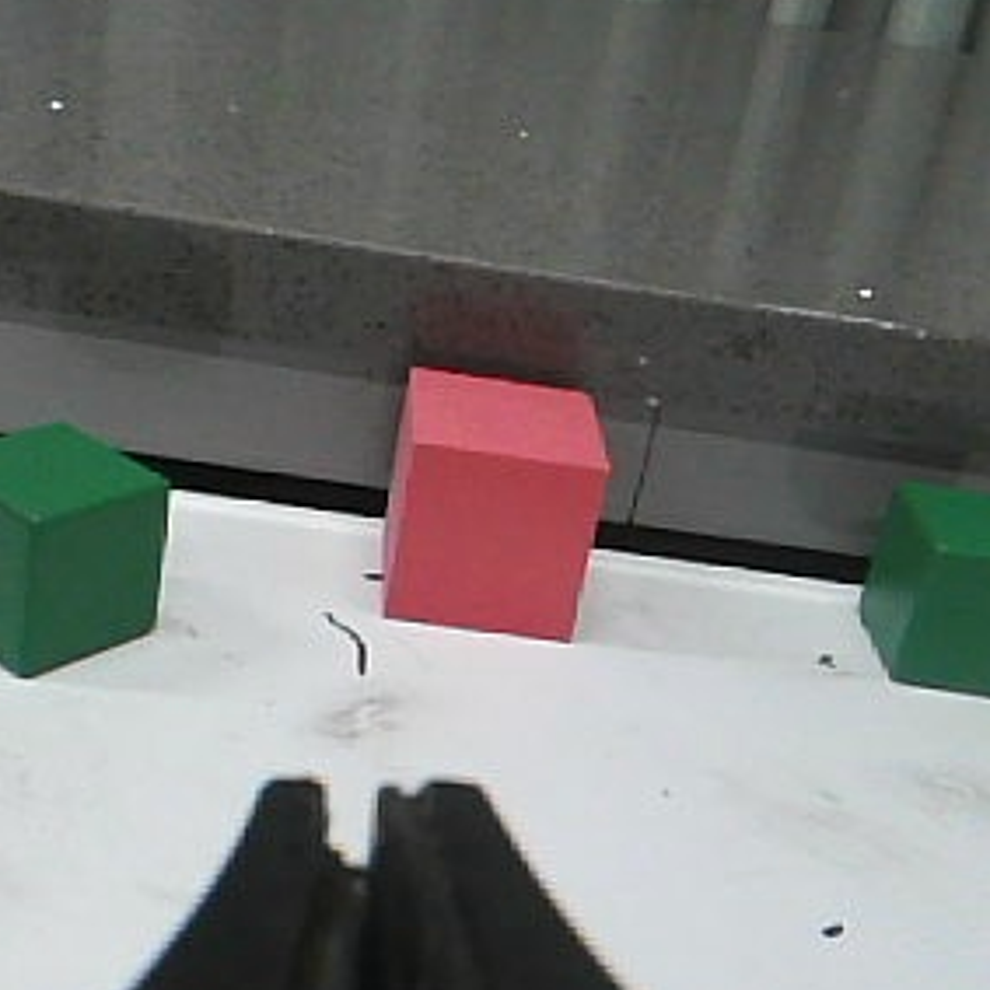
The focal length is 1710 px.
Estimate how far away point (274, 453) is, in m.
0.580
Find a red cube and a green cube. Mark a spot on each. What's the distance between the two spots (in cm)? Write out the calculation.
Red cube: at (501, 460), depth: about 49.7 cm
Green cube: at (43, 522), depth: about 44.2 cm
Difference in the image plane: about 12.3 cm
Depth difference = 49.7 - 44.2 = 5.5 cm
Total distance = sqrt(difference in the image plane^2 + depth difference^2) = sqrt(12.3^2 + 5.5^2) = 13.5 cm
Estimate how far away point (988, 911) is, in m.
0.436
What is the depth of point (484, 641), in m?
0.518
